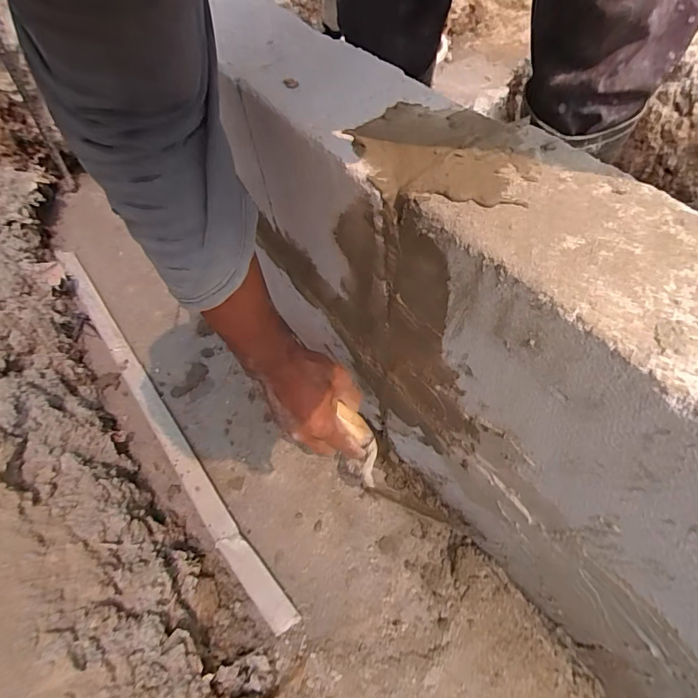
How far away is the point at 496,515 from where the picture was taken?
0.394 m

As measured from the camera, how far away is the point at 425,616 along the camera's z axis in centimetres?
48.7

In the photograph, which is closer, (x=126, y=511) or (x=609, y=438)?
(x=609, y=438)

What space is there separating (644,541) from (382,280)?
0.219 m

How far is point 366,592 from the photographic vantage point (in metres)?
0.506

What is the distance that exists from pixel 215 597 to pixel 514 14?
1.590 m

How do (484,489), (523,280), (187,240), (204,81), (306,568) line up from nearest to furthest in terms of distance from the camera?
(523,280) → (204,81) → (187,240) → (484,489) → (306,568)

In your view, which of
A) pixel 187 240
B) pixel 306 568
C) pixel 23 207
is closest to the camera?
pixel 187 240

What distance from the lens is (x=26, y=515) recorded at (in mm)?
413

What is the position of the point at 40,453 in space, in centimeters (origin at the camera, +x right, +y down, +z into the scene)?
(-33.1, 11.2, 47.6)

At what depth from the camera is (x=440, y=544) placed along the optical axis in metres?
0.523

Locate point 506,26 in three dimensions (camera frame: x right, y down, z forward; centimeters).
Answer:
(45.1, -92.1, 126.4)

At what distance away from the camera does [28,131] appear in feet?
2.727

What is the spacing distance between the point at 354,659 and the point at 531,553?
0.234m

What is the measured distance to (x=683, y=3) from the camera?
369mm

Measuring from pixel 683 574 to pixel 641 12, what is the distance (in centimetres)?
39.1

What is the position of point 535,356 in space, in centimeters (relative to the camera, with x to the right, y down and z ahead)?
(9.6, 0.4, 22.9)

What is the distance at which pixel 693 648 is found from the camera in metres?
0.251

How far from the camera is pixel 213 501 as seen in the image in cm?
56.4

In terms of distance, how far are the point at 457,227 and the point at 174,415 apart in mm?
545

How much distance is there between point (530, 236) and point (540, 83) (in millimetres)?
294

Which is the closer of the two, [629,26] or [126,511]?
[629,26]

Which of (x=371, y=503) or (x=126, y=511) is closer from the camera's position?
(x=126, y=511)
